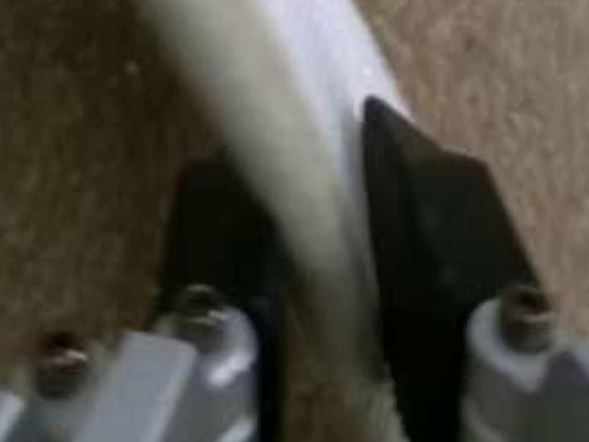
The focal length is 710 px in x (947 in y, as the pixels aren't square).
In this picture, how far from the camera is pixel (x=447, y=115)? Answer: 180 mm.
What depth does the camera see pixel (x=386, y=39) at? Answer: 170 mm.
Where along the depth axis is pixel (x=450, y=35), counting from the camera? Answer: 184 mm.
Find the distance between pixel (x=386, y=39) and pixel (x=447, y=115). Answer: 23 mm.
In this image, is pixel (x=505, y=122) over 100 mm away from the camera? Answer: Yep.
